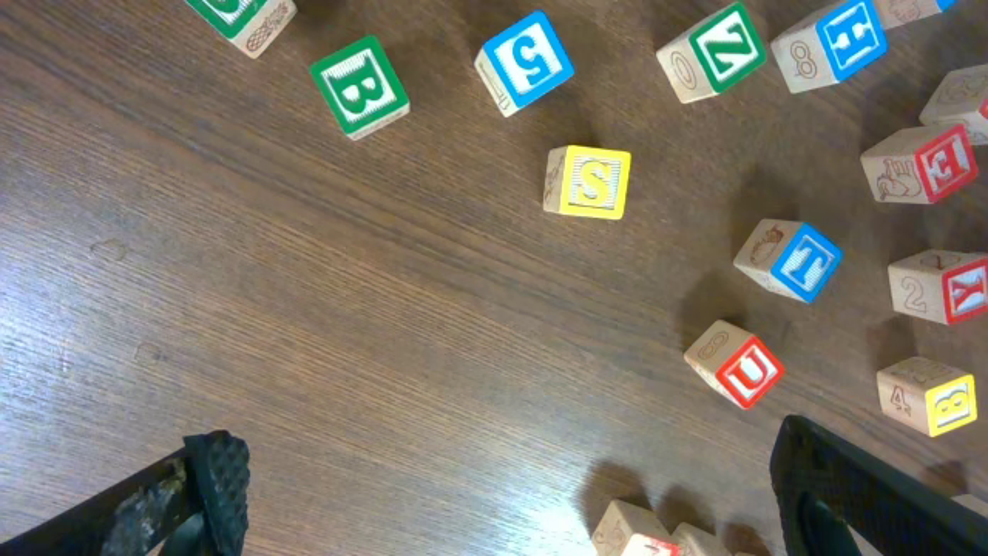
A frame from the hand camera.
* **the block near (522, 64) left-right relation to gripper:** Right.
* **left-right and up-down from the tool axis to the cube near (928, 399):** 24.1 centimetres right; 10.9 centimetres down.
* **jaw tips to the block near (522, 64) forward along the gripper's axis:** 15.8 centimetres.
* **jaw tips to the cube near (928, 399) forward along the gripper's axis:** 14.8 centimetres.
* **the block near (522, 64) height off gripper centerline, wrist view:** 6.1 centimetres up.
